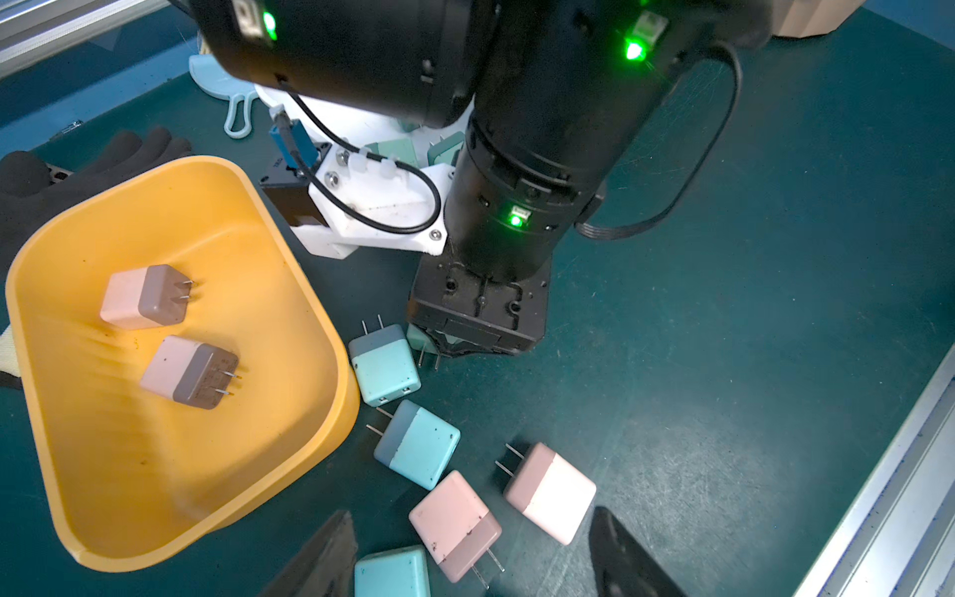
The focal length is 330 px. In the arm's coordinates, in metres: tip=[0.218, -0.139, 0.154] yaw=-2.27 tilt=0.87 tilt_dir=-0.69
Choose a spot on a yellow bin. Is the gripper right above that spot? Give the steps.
Yellow bin: at (157, 469)
Spot straight below the gripper: (474, 487)
Error right in the image ≈ -0.214 m
Error up in the image ≈ 0.011 m
Image right, in the arm's axes = (cos(yaw), sin(yaw)) = (cos(-2.27), sin(-2.27)) = (-0.644, -0.765)
Image up, in the arm's axes = (-sin(yaw), cos(yaw)) = (0.765, -0.644)
Move = error right · image right + error up · image up = -0.214 · (-0.644, -0.765) + 0.011 · (0.765, -0.644) = (0.146, 0.157) m
Goal = tip + move = (0.218, -0.139) + (0.146, 0.157) = (0.364, 0.018) m
Distance to move = √(0.146² + 0.157²) = 0.214 m
Lined up (within 0.02 m)? 0.214 ≥ 0.02, so no
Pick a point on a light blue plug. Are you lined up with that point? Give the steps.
Light blue plug: at (419, 440)
Spot straight below the gripper: (474, 487)
Error right in the image ≈ -0.035 m
Error up in the image ≈ 0.026 m
Image right, in the arm's axes = (cos(yaw), sin(yaw)) = (cos(-2.27), sin(-2.27)) = (-0.644, -0.765)
Image up, in the arm's axes = (-sin(yaw), cos(yaw)) = (0.765, -0.644)
Move = error right · image right + error up · image up = -0.035 · (-0.644, -0.765) + 0.026 · (0.765, -0.644) = (0.042, 0.010) m
Goal = tip + move = (0.218, -0.139) + (0.042, 0.010) = (0.260, -0.129) m
Distance to move = √(0.042² + 0.010²) = 0.043 m
Lined up (within 0.02 m)? 0.043 ≥ 0.02, so no
